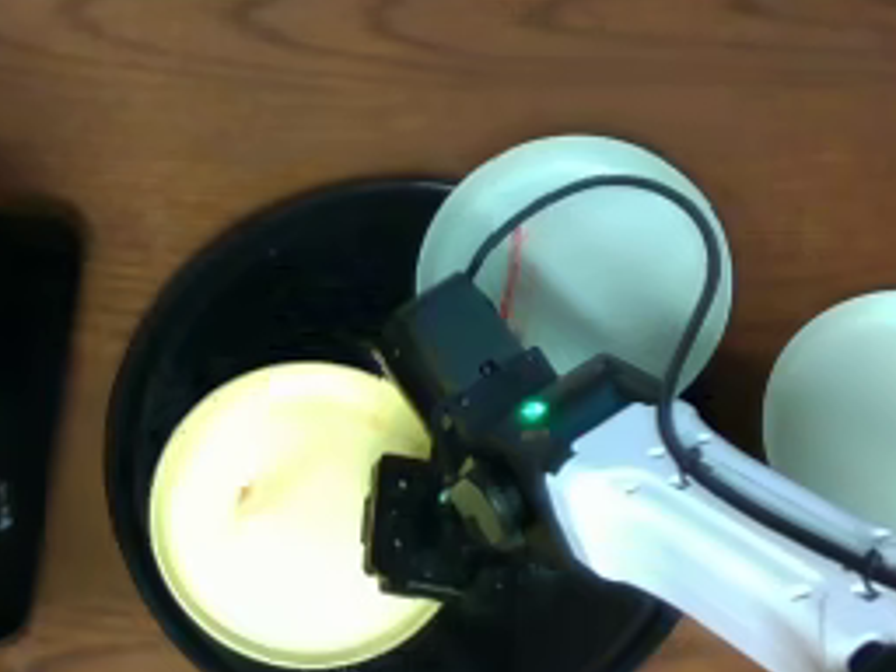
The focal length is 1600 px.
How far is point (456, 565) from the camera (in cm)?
79.1
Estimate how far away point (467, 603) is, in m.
0.823
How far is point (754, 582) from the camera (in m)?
0.530
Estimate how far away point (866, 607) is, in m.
0.494
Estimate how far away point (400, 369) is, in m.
0.740
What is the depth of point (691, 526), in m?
0.563
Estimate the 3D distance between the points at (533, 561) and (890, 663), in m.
0.360
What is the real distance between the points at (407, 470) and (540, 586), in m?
0.090
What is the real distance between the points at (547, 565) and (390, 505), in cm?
8.9
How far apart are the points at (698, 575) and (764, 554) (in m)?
0.033
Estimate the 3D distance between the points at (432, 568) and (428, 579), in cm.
0.6
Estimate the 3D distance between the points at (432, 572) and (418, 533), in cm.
2.1
